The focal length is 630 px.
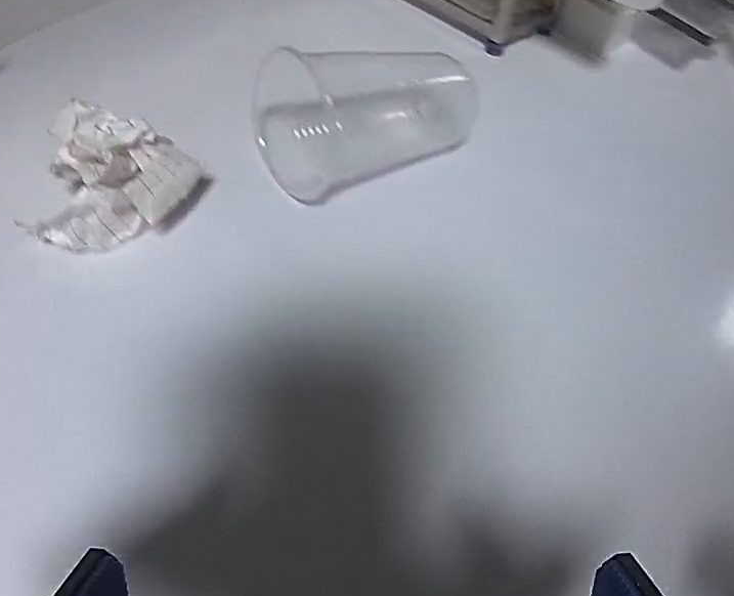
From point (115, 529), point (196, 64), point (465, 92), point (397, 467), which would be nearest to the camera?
point (115, 529)

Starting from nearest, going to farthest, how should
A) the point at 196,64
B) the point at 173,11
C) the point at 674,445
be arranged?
the point at 674,445 → the point at 196,64 → the point at 173,11

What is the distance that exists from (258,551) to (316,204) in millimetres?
161

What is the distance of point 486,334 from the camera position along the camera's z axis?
261 mm

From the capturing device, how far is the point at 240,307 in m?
0.250

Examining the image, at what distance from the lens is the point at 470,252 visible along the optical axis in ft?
0.942

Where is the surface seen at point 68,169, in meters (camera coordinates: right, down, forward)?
(-0.125, -0.058, 0.241)

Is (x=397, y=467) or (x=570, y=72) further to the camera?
(x=570, y=72)

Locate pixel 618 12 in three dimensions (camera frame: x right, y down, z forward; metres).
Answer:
(0.186, -0.219, 0.411)

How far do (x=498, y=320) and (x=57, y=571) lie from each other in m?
0.200

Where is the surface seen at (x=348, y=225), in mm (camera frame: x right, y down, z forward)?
(-8, -33, 286)

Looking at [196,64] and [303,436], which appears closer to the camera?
[303,436]

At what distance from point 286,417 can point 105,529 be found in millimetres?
77

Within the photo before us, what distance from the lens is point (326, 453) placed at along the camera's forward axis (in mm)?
219

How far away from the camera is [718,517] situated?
0.739ft

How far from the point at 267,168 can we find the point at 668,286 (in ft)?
0.691

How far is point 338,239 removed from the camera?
0.280 metres

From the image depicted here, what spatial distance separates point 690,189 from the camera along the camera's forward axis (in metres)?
0.356

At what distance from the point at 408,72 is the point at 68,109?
155 millimetres

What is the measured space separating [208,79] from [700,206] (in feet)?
0.994

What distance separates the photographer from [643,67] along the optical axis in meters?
0.446

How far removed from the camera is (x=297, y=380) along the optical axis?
0.234m

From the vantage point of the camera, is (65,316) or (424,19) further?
(424,19)
